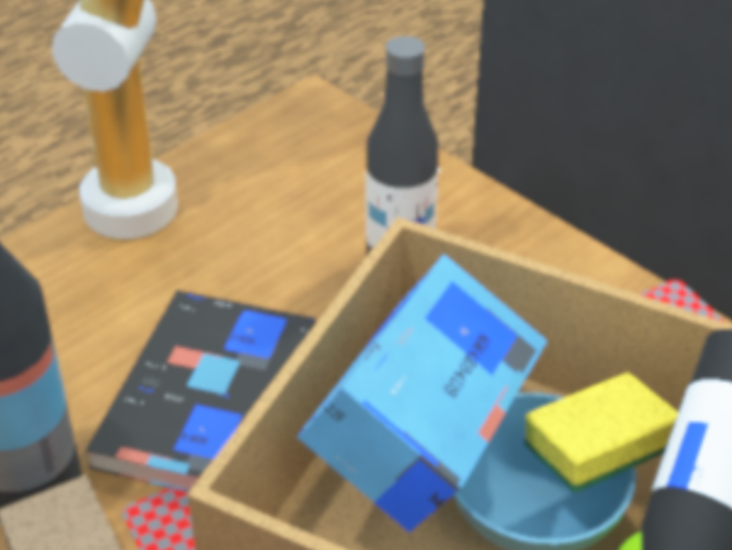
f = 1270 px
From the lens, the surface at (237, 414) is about ninety-seven centimetres away.
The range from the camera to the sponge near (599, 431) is eighty-seven centimetres.
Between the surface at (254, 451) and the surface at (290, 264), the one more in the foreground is the surface at (254, 451).
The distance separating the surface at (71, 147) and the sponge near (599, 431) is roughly two hundred six centimetres.
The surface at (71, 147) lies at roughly two hundred seventy-four centimetres from the camera.
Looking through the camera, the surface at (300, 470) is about ninety-five centimetres away.
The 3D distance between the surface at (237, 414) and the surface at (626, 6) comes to sixty-eight centimetres.
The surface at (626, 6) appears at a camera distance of one hundred thirty-seven centimetres.
